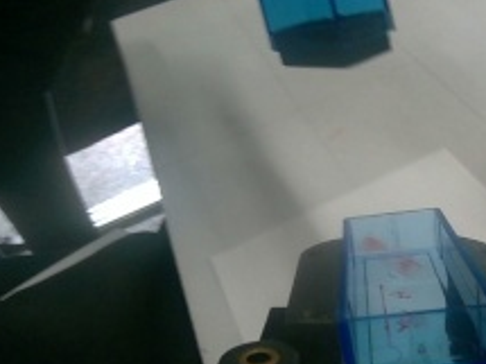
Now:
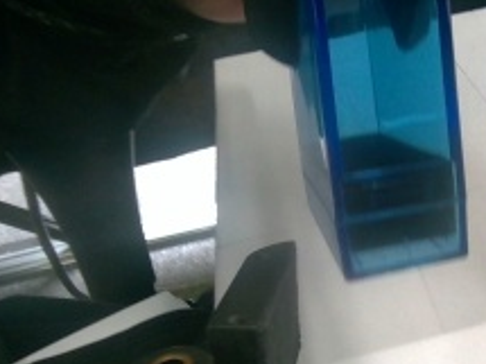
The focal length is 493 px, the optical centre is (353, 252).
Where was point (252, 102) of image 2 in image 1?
[158, 52]
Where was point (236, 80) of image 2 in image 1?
[138, 35]
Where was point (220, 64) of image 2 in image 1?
[118, 25]
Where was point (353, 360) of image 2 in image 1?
[287, 225]
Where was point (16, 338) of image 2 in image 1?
out of view
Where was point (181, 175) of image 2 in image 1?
[102, 165]
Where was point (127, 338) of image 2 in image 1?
[93, 259]
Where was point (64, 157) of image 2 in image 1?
out of view
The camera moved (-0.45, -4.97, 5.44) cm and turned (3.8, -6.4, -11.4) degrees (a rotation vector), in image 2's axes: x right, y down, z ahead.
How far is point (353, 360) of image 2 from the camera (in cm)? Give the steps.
Same point in image 1: (287, 225)
Lens distortion: small
Corrected for the turn = (287, 225) rotated by (-3.8, 6.4, 11.4) degrees = (346, 251)
Disparity in y = 251 - 360 = -109 px
Pixels from centre = 251 - 252 = -1 px
Depth = (focal length * move down - pixels from centre * move ahead) / disparity = (493 * (-4.97) - (-1) * 5.44) / (-109) = (-2450.21 - (-5.44)) / (-109) = -2444.77 / (-109) = 22.4 cm
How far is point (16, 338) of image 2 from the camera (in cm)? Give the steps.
Same point in image 1: out of view, so can't triangulate
Depth by eye ~ 28.7 cm
